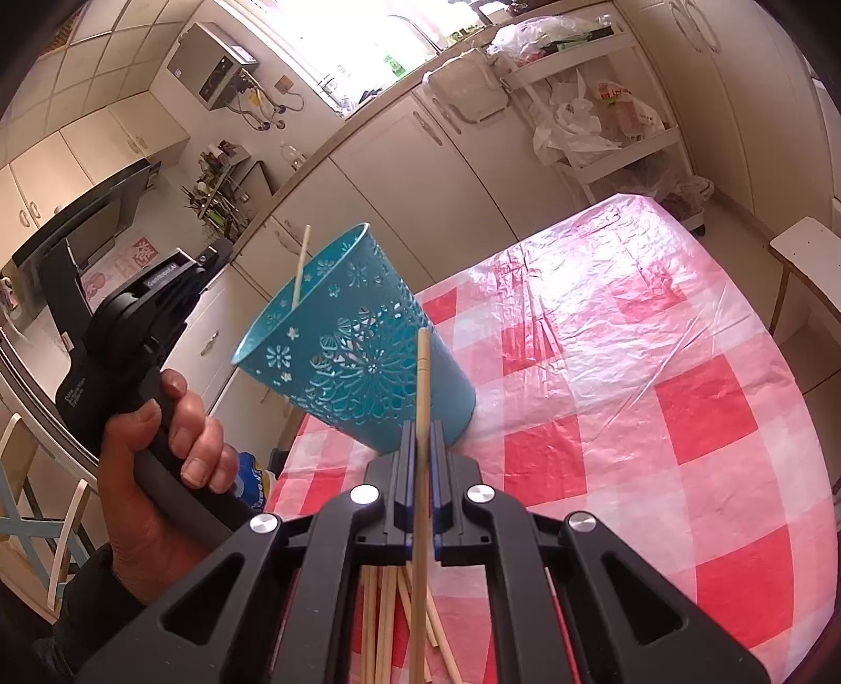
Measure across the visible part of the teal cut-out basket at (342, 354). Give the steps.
Real size ≈ 10.4 cm
Edges: (296, 404), (428, 319)
Size in pixels = √((428 - 296)² + (404 - 319)²) = 157 px
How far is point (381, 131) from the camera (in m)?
0.875
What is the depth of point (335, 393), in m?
0.192
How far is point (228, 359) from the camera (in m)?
1.221
